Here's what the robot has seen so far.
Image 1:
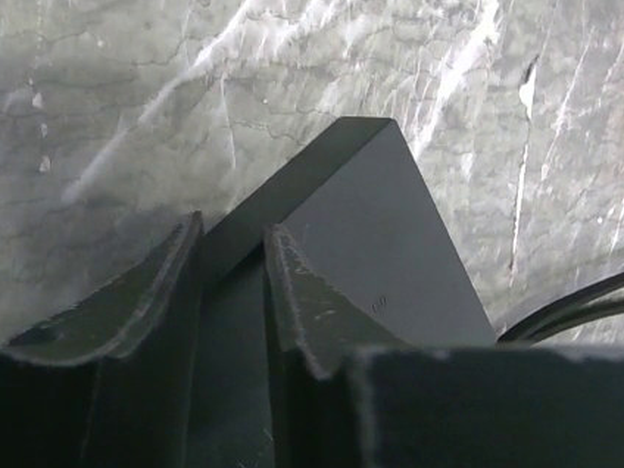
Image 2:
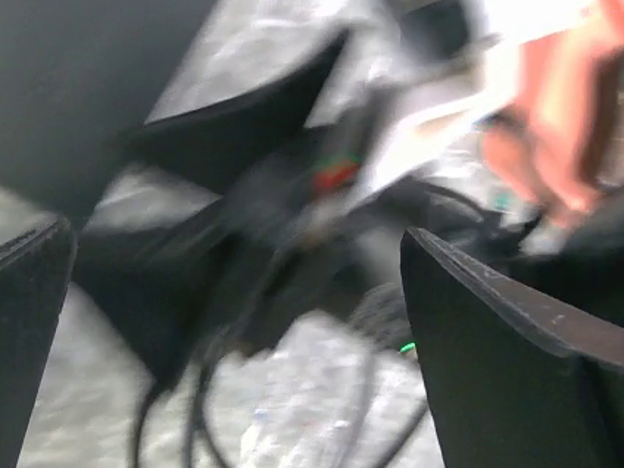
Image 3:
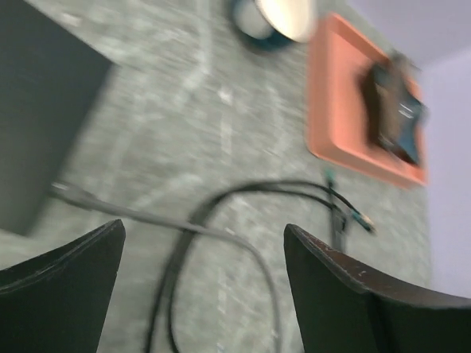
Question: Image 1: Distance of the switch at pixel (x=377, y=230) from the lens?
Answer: 178 millimetres

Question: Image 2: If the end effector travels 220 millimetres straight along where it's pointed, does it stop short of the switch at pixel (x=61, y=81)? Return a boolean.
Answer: false

